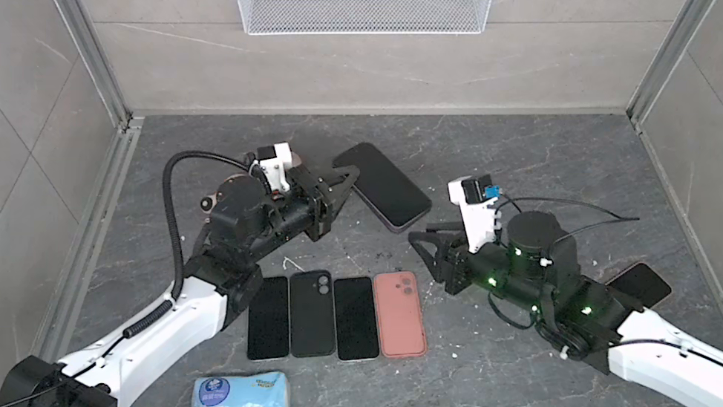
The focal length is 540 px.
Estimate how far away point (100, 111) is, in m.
1.207
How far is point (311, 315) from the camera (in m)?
0.915
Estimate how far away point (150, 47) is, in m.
1.127
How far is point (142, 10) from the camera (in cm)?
106.7
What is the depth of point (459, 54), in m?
1.144
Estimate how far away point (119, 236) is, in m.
1.027
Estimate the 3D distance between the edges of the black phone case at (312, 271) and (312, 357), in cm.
15.0
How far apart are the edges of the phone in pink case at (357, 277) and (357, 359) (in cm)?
14.0
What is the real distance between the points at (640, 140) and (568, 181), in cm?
27.4
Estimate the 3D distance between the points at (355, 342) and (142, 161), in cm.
60.0
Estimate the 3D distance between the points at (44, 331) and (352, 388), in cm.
56.0
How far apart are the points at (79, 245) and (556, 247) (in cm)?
91.0
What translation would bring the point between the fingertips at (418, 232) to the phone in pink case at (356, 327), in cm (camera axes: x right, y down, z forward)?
-8.7, 17.8, 13.8
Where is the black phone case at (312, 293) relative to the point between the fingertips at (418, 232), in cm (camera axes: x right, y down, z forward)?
-16.5, 13.3, 18.7
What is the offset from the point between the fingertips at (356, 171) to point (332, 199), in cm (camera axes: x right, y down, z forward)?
-3.2, 3.5, -6.1
